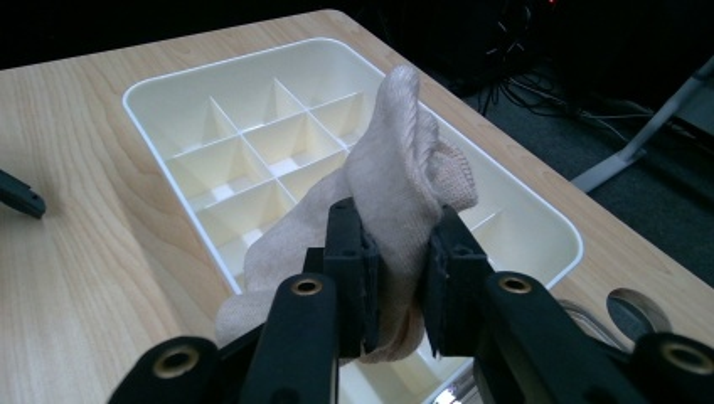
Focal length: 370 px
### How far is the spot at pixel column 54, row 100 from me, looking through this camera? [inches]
14.5

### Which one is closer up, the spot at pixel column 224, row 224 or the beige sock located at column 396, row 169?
beige sock located at column 396, row 169

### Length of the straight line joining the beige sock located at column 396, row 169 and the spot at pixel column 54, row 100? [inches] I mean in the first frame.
17.1

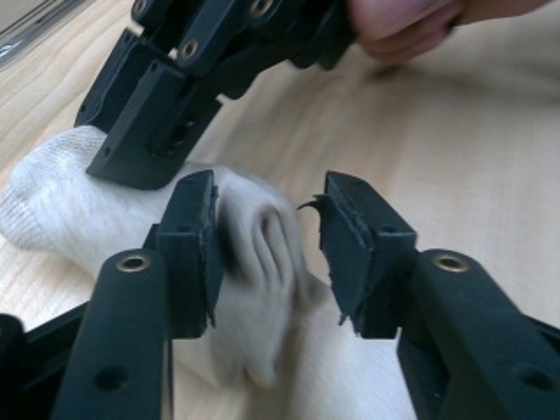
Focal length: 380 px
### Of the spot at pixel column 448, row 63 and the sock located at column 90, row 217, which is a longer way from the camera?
spot at pixel column 448, row 63

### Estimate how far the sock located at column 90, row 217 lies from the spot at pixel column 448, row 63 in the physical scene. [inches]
7.3

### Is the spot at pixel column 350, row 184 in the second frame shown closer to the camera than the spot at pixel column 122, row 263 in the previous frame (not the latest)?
yep

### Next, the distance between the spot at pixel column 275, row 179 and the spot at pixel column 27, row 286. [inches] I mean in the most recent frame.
3.8

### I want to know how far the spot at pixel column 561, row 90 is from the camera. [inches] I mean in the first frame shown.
65.1

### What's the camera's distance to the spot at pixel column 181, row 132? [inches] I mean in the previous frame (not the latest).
12.6

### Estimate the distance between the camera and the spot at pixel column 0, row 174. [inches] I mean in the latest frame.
5.6

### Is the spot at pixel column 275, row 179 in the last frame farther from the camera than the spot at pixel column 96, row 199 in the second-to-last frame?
nope

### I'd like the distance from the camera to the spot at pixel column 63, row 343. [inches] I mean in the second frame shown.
2.1

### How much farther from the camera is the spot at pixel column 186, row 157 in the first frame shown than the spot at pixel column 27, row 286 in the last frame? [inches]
6.3

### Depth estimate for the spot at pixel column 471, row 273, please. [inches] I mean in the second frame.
2.5

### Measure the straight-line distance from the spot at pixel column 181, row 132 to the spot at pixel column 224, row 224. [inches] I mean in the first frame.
4.4

